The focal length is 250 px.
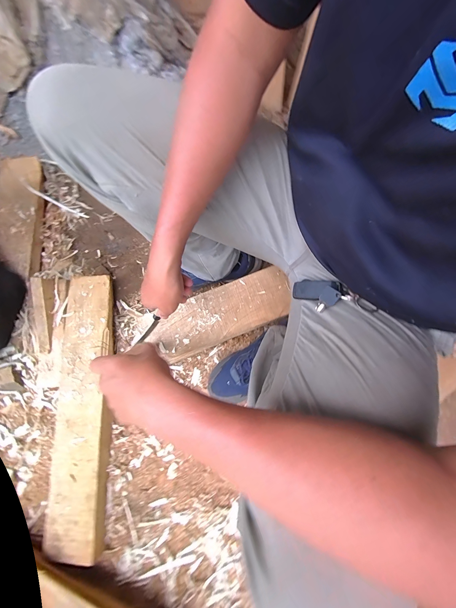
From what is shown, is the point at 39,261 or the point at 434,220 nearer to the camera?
the point at 434,220

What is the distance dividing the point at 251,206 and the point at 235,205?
2.4 centimetres

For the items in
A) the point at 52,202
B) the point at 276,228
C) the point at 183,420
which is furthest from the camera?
the point at 52,202

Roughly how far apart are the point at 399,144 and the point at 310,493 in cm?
24.7

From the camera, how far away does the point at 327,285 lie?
13.80 inches

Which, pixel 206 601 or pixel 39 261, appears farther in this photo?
pixel 39 261

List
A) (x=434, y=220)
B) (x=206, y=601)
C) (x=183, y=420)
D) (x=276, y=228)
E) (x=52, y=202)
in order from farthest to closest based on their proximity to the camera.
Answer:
1. (x=52, y=202)
2. (x=206, y=601)
3. (x=276, y=228)
4. (x=183, y=420)
5. (x=434, y=220)

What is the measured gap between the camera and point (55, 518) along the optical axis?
21.91 inches

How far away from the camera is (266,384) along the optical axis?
42.9cm

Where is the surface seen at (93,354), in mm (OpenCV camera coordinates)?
(-326, 122, 616)

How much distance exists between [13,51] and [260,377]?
1071mm

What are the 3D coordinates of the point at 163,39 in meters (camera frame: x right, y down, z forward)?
(-0.176, -0.724, 0.693)

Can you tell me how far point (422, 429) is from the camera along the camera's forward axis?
249 millimetres

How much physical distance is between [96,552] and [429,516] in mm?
696

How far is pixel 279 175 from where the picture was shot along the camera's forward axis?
365mm

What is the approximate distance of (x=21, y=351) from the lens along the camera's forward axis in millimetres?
678

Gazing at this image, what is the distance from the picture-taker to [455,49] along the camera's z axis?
0.121m

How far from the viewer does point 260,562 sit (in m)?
0.198

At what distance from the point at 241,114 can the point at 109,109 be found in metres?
0.164

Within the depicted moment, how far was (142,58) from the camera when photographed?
714 mm

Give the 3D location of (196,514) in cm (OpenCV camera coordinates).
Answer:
(-7.0, 47.6, 57.4)

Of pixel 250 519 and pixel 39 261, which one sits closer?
pixel 250 519

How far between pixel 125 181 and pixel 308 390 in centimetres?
34.6
